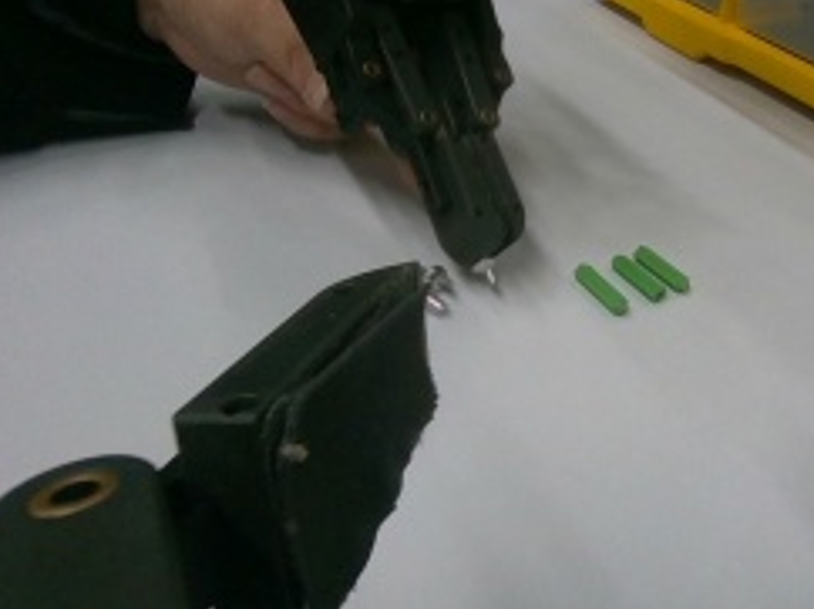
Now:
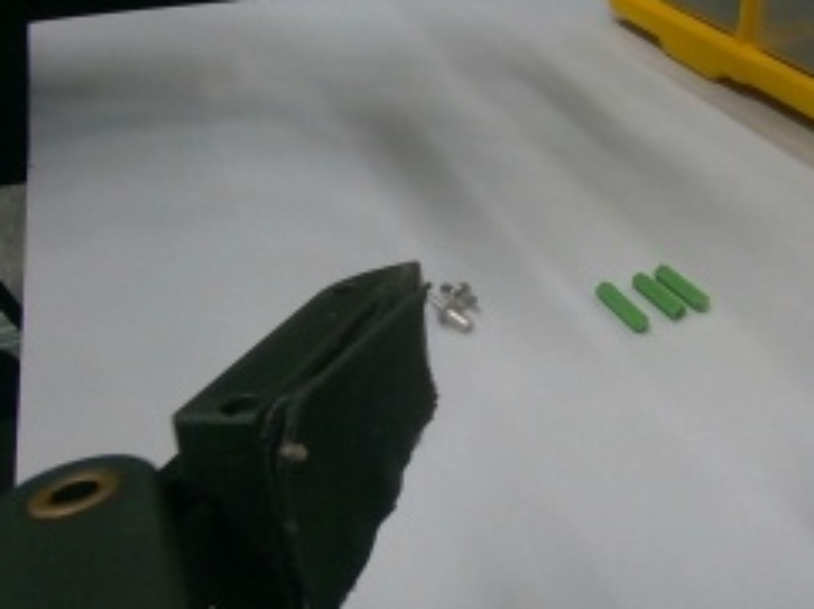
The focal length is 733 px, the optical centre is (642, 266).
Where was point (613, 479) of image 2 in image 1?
[592, 464]
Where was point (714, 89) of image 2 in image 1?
[697, 69]
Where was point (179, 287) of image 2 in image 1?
[148, 274]
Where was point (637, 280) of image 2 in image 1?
[617, 262]
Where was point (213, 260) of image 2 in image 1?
[183, 246]
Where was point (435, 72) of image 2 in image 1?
hidden
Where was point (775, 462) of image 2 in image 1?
[756, 446]
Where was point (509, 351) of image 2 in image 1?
[487, 336]
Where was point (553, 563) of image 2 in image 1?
[529, 550]
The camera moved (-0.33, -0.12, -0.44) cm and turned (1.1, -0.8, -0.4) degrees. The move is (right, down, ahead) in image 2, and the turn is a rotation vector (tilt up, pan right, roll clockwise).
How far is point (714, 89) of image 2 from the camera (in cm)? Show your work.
In image 1: (697, 69)
Lens distortion: small
Corrected for the turn = (697, 69) rotated by (-1.1, 0.8, 0.4) degrees = (708, 84)
Disparity in x = 708 - 714 = -6 px, too small to triangulate
Depth ≈ 42.6 cm
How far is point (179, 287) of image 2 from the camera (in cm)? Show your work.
In image 1: (148, 274)
Lens distortion: small
Corrected for the turn = (148, 274) rotated by (-1.1, 0.8, 0.4) degrees = (162, 285)
Disparity in x = 162 - 179 = -17 px
Pixels from centre = 162 - 642 = -480 px
Depth = (focal length × move right - pixels from centre × move ahead) / disparity = (733 × (-0.33) - (-480) × (-0.44)) / (-17) = (-241.89 - 211.2) / (-17) = -453.09 / (-17) = 26.7 cm
